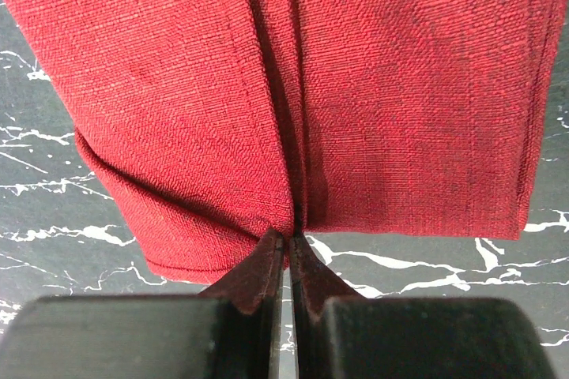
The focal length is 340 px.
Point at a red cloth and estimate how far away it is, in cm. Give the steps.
Pixel: (336, 114)
Edges: (76, 141), (540, 141)
Size in pixels = 540 - 76 = 464 px
Actual size: about 17.5 cm
Depth = focal length * actual size / size in pixels = 340 * 17.5 / 464 = 12.8 cm
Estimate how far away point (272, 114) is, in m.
0.116
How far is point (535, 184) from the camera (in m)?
0.125
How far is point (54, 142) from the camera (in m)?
0.173
